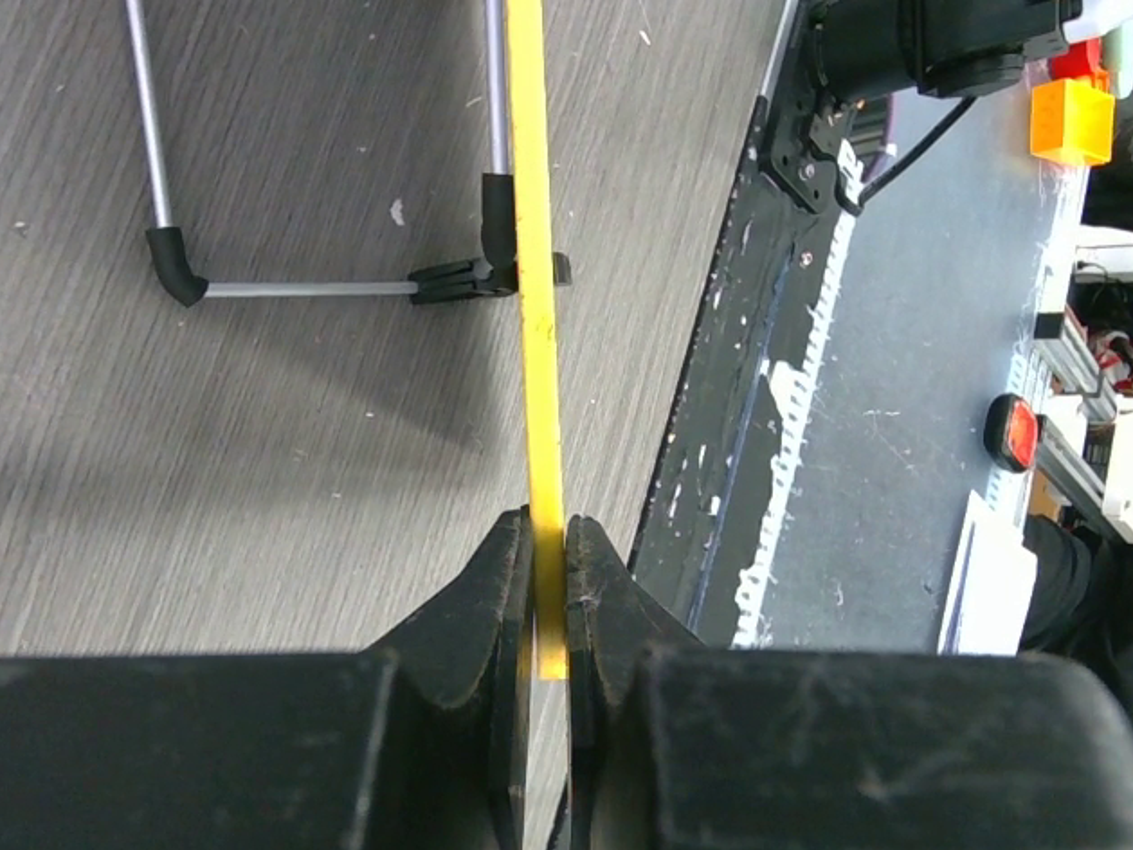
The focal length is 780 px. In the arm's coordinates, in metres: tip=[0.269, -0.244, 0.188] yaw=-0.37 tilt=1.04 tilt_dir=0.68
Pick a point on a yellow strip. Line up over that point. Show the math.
Yellow strip: at (528, 36)
Going straight down, the gripper lands at: (240, 478)
Error right in the picture ≈ -0.014 m (as if seen from straight overhead; perspective puts the point's pixel right of the landing spot)
Error up in the picture ≈ 0.085 m
Picture right, in the arm's axes = (cos(yaw), sin(yaw)) = (cos(-0.37), sin(-0.37)) = (0.932, -0.362)
Picture up, in the arm's axes = (-sin(yaw), cos(yaw)) = (0.362, 0.932)
Move = error right * picture right + error up * picture up = -0.014 * (0.932, -0.362) + 0.085 * (0.362, 0.932) = (0.018, 0.084) m
Goal = tip + move = (0.269, -0.244) + (0.018, 0.084) = (0.287, -0.160) m
Distance to move = sqrt(0.018^2 + 0.084^2) = 0.086 m
Lined up before the move (within 0.02 m)? 0.086 >= 0.02, so no
